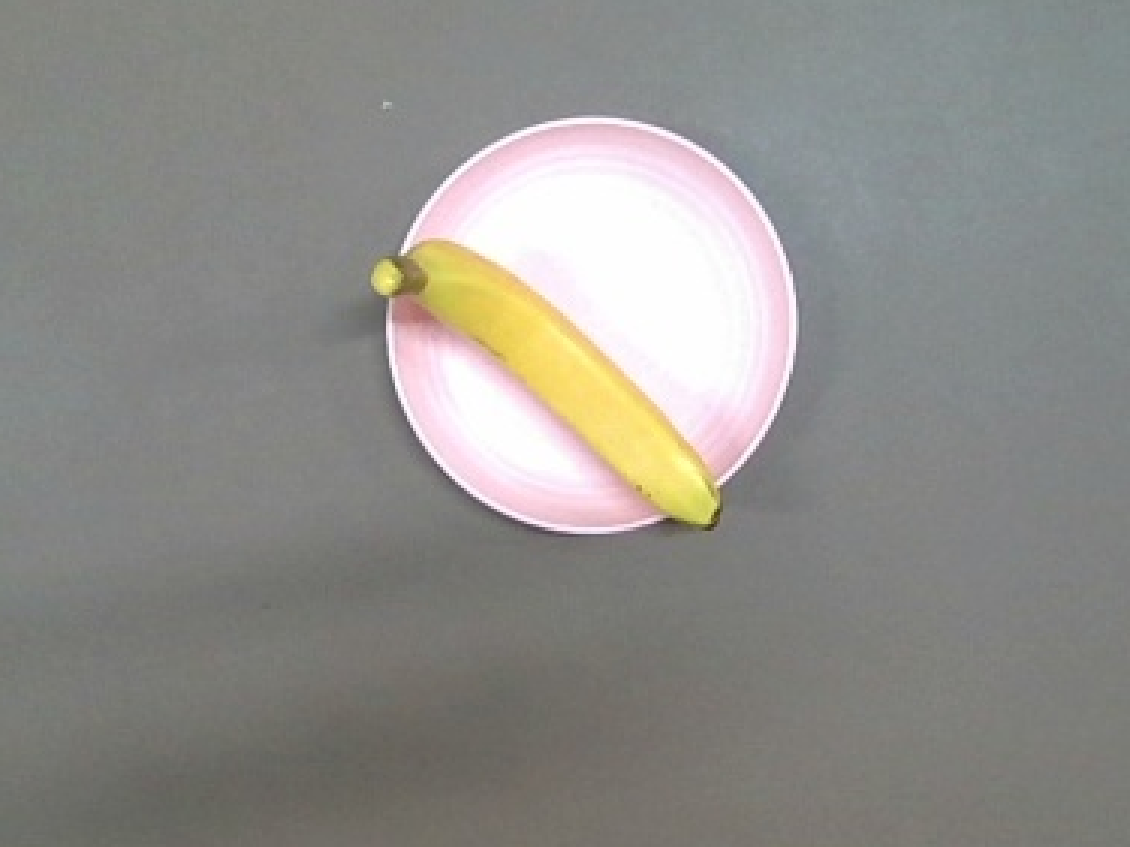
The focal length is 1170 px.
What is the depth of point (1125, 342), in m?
0.572
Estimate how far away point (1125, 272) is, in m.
0.566
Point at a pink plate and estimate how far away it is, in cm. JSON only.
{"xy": [619, 215], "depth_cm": 56.8}
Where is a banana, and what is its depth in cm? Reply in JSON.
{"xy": [477, 296], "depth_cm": 53.8}
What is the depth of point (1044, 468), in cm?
58.6
